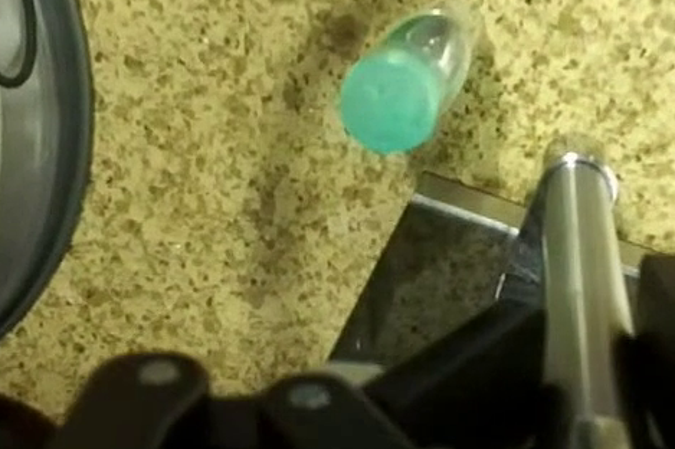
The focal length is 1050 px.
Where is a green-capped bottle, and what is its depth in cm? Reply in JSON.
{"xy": [390, 100], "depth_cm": 24.4}
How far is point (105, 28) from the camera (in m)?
0.367
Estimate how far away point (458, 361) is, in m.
0.146
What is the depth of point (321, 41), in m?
0.357
